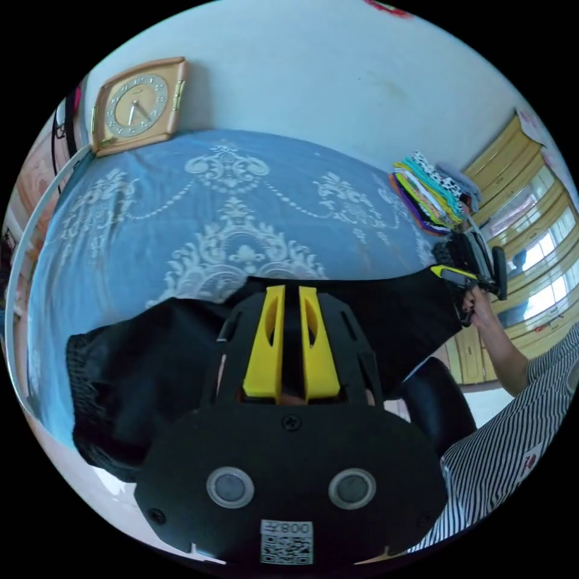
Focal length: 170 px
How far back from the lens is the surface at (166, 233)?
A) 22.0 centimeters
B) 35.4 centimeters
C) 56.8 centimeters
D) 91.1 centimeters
B
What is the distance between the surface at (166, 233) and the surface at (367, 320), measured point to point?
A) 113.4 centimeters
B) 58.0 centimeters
B
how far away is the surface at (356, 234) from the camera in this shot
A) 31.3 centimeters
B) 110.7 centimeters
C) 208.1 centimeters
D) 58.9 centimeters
D
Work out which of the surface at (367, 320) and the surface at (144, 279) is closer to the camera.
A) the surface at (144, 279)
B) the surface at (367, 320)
A
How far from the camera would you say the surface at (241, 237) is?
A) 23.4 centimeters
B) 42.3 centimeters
B
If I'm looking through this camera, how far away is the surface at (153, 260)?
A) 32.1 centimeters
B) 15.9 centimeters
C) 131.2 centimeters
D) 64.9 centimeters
A
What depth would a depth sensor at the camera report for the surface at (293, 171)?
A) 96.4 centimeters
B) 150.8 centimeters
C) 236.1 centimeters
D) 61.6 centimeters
D
